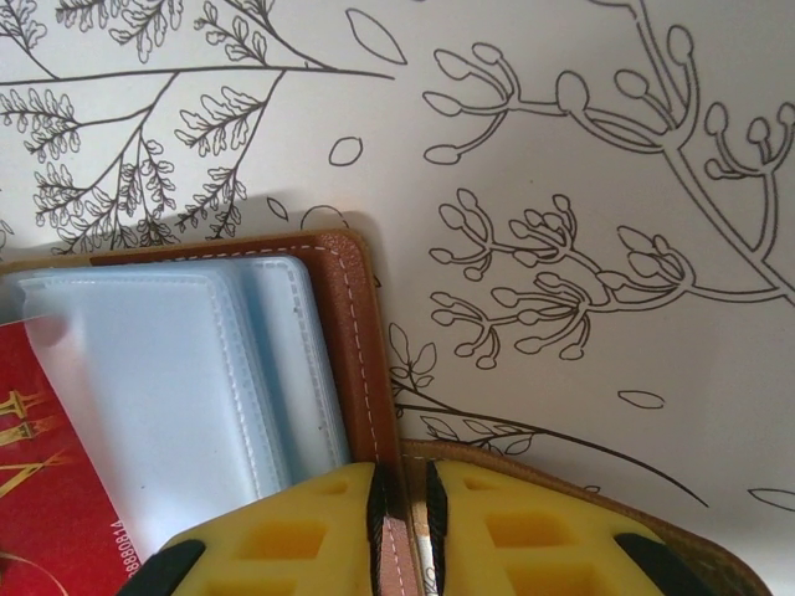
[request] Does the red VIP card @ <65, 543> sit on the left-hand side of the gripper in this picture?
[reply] Yes.
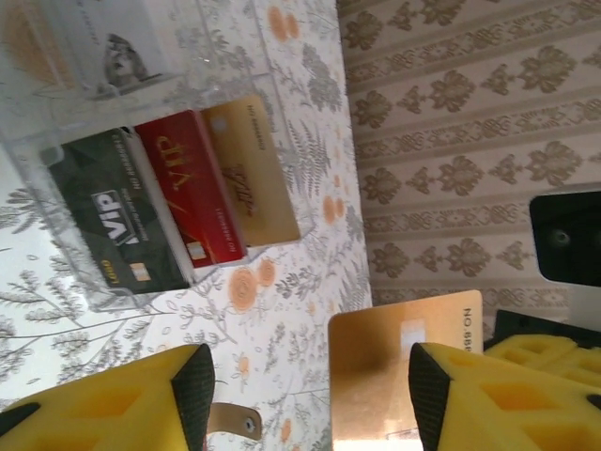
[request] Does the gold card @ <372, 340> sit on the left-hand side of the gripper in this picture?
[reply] No.
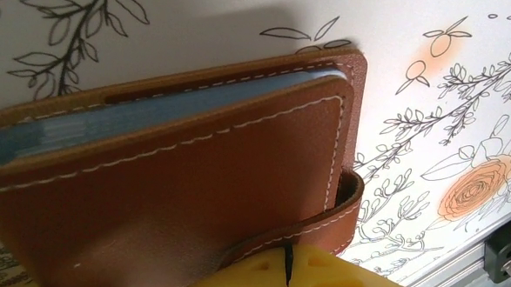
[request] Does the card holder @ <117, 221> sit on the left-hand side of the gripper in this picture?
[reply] Yes.
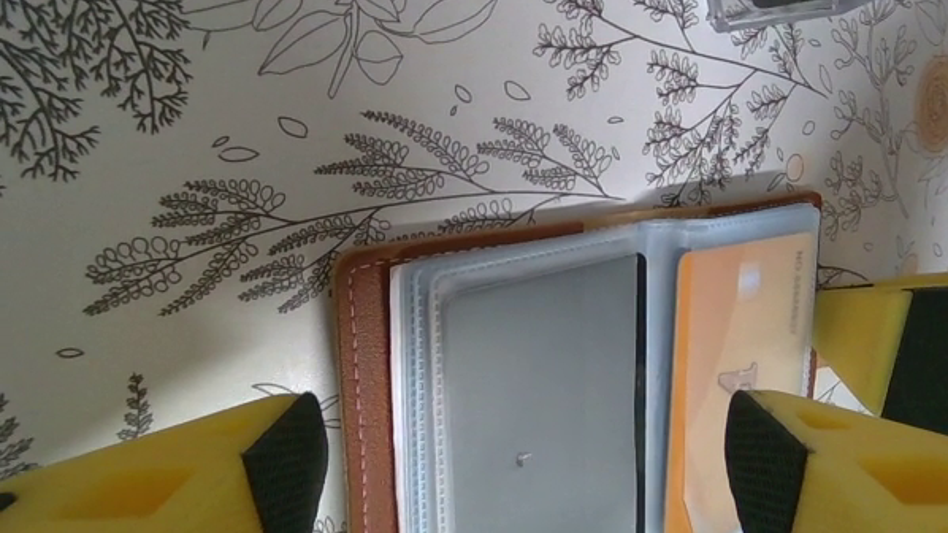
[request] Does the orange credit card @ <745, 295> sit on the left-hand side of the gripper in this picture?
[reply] No.
